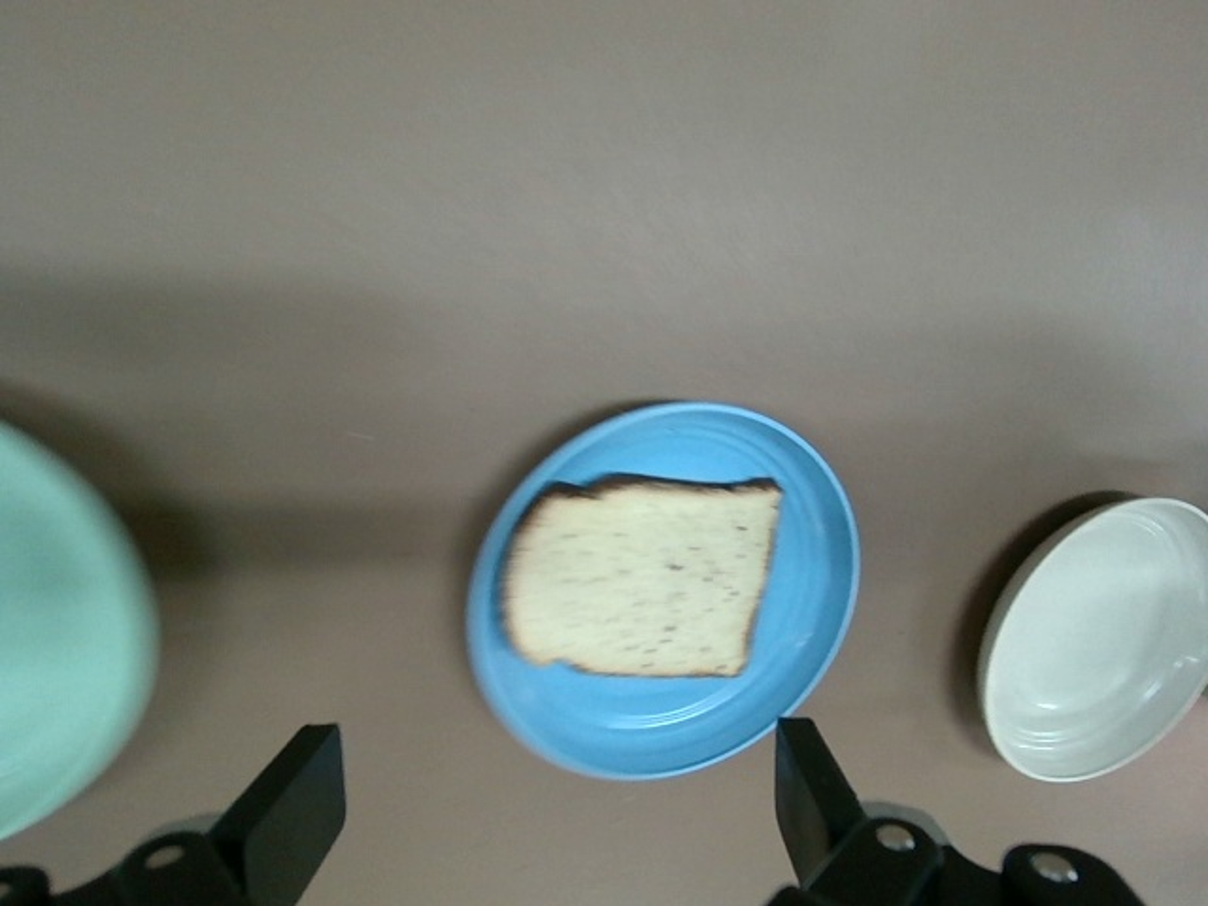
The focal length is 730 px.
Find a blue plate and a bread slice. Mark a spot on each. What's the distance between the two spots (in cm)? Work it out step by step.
Blue plate: pixel (623, 727), depth ≈ 37.5 cm
Bread slice: pixel (635, 576), depth ≈ 35.1 cm
Gap in the image plane ≈ 8.2 cm
Depth gap = 37.5 - 35.1 = 2.4 cm
Distance = √(gap in the image plane² + depth gap²) = √(8.2² + 2.4²) = 8.5 cm
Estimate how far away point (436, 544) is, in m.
0.339
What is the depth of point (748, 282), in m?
0.350
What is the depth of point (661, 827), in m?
0.422
